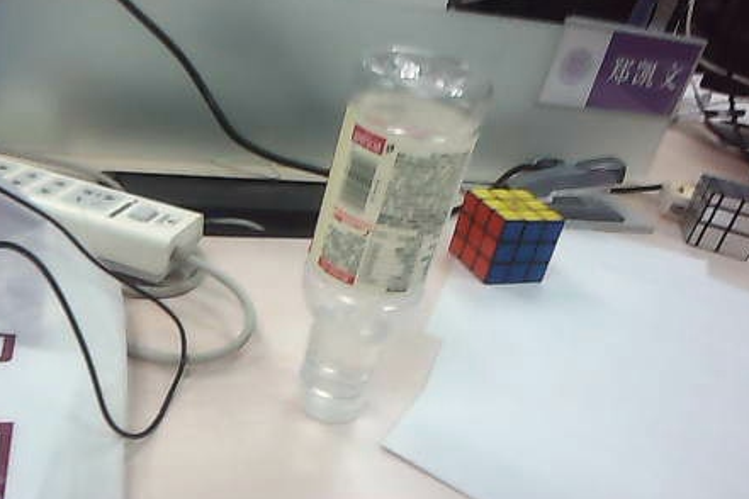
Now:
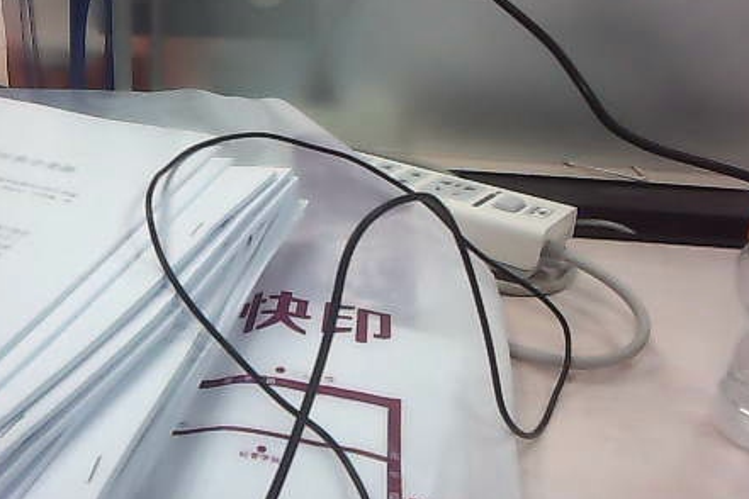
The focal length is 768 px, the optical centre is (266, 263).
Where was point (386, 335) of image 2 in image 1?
[7, 357]
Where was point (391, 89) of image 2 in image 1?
[43, 90]
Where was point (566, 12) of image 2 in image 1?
[201, 25]
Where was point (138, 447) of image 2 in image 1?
out of view
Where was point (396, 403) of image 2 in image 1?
[8, 426]
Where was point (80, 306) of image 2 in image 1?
out of view
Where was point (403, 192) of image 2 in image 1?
[35, 208]
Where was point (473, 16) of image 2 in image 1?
[116, 23]
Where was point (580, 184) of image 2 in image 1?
[221, 183]
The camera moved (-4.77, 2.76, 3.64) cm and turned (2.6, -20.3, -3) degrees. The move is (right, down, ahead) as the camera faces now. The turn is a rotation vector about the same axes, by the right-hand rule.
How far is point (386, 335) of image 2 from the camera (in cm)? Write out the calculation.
Same point in image 1: (7, 357)
Lens distortion: small
Corrected for the turn = (7, 357) rotated by (-2.6, 20.3, 3) degrees = (282, 381)
Parallax in x = 282 - 386 = -104 px
Pixels from centre = 282 - 266 = 16 px
Depth = (focal length * move right - pixels from centre * move ahead) / parallax = (768 * (-4.77) - 16 * 3.64) / (-104) = (-3663.36 - 58.24) / (-104) = -3721.6 / (-104) = 35.8 cm
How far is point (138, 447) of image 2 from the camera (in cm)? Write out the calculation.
Same point in image 1: out of view, so can't triangulate
Depth by eye: about 25.3 cm
